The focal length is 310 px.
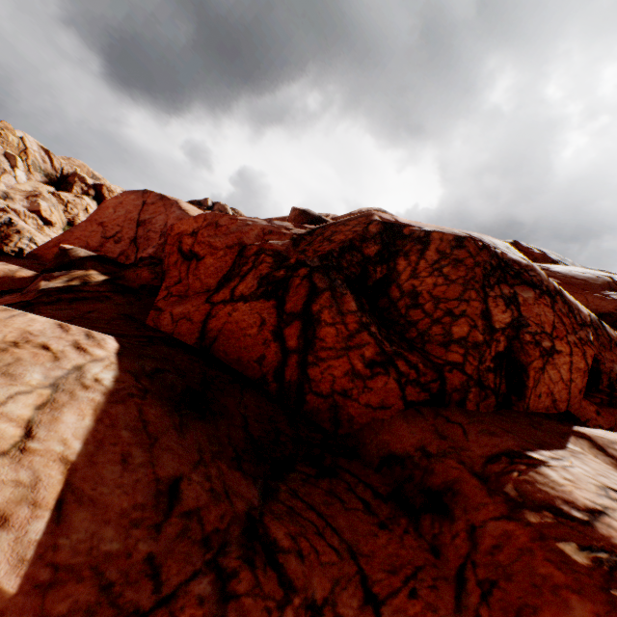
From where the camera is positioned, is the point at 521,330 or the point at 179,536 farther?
the point at 521,330

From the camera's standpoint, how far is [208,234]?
526 inches

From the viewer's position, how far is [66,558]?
3701 millimetres

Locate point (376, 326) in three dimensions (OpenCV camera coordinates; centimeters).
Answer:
(218, 57, 991)

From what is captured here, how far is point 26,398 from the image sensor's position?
15.1ft

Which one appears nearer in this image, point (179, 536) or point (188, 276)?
point (179, 536)

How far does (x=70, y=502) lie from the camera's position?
4082 millimetres

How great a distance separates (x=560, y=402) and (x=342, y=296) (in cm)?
817

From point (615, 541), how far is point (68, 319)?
47.6 ft

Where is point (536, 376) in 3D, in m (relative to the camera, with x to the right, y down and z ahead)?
(7.30, 2.18, 9.88)

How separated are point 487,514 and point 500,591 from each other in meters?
1.14

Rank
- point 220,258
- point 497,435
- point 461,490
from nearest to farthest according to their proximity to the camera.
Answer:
point 461,490 < point 497,435 < point 220,258

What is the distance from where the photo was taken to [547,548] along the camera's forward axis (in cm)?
520

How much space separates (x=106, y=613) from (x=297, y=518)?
9.81 ft

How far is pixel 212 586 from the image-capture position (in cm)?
457

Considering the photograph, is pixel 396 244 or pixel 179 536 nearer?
pixel 179 536

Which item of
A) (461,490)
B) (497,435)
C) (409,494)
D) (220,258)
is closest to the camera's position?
(461,490)

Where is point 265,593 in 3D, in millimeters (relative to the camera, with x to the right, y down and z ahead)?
(-669, 4444, 4812)

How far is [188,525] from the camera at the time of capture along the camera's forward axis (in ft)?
15.2

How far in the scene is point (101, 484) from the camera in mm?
4398

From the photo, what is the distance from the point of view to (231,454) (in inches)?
239

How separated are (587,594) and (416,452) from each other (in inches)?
141

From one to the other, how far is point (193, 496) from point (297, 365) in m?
5.32
